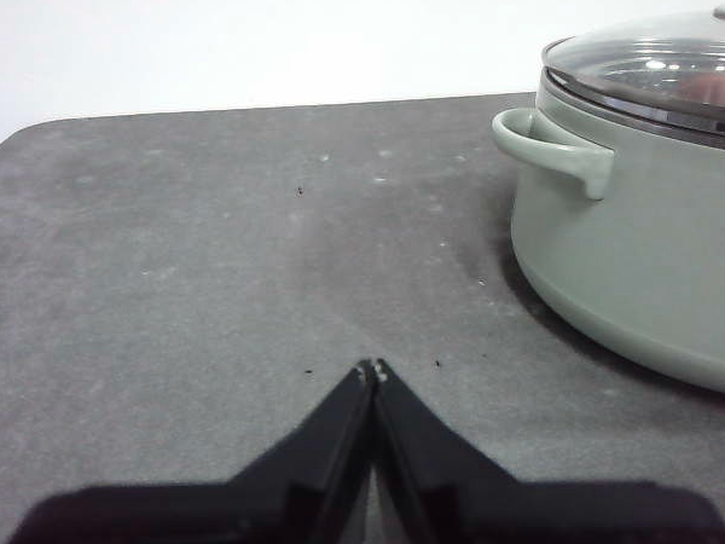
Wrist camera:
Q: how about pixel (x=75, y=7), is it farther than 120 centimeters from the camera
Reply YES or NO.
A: NO.
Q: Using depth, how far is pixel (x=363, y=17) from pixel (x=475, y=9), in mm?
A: 151 millimeters.
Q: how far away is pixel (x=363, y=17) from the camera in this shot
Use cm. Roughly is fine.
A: 72 centimeters.
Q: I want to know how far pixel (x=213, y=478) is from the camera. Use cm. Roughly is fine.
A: 25 centimeters.
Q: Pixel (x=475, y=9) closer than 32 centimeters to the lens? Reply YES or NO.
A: NO.
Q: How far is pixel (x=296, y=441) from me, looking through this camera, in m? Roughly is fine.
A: 0.09 meters.
